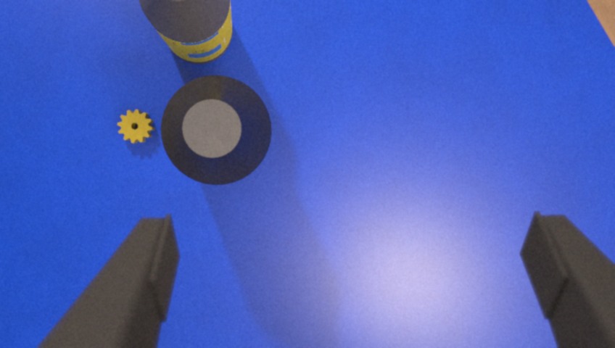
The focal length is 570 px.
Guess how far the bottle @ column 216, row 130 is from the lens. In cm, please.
Roughly 29.3cm.
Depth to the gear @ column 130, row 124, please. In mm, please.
That's 465mm.
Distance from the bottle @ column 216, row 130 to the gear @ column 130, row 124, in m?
0.198m
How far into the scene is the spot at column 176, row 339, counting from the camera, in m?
I'd say 0.496m.
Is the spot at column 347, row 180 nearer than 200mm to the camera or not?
no
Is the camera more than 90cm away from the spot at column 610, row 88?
no
